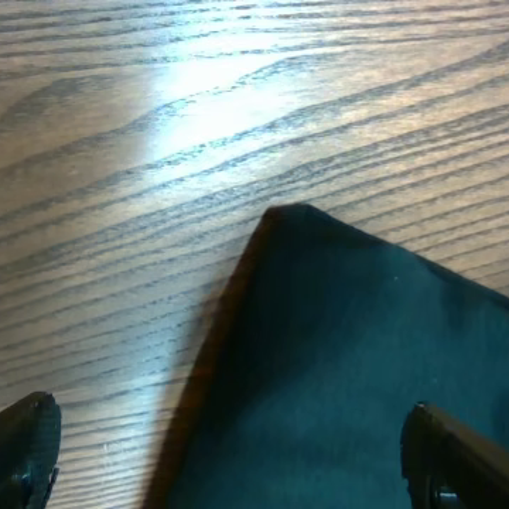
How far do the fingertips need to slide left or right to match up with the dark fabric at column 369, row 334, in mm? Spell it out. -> Right by fifty-eight millimetres
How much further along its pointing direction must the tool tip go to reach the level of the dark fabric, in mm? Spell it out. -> Eighty-nine millimetres
